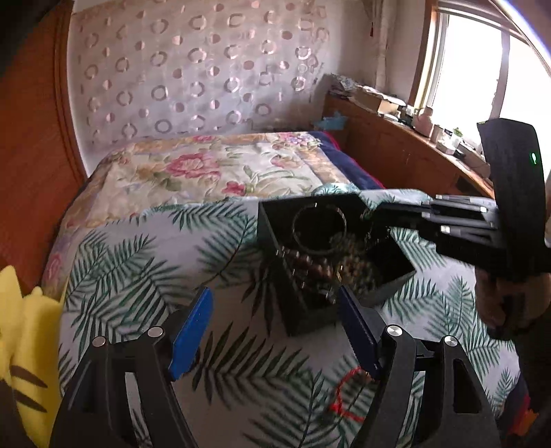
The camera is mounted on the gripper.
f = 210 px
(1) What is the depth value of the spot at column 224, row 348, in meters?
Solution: roughly 0.163 meters
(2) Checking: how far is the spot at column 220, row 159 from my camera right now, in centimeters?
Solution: roughly 97.6 centimeters
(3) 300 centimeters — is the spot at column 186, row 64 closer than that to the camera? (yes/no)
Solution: yes
